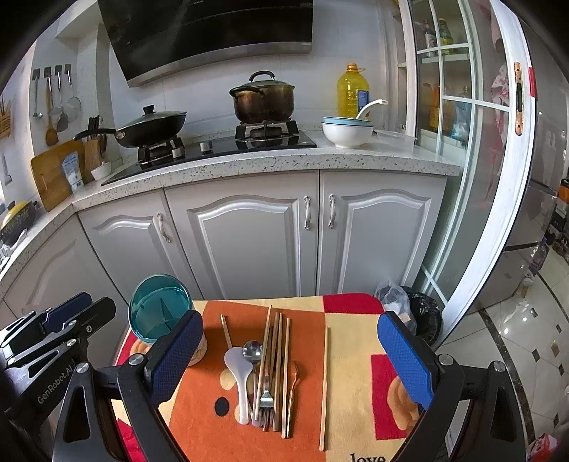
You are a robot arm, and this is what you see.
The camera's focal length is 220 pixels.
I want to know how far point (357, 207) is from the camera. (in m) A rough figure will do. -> 0.61 metres.
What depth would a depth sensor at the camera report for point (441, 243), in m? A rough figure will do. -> Around 0.70 metres.
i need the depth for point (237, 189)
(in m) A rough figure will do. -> Maybe 0.56 metres.
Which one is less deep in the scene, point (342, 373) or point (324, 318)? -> Point (342, 373) is closer to the camera.
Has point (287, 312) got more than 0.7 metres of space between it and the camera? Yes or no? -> No
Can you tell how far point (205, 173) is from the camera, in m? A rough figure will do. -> I'd say 0.50 metres.
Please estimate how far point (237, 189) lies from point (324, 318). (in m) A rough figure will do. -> Close to 0.39 metres.
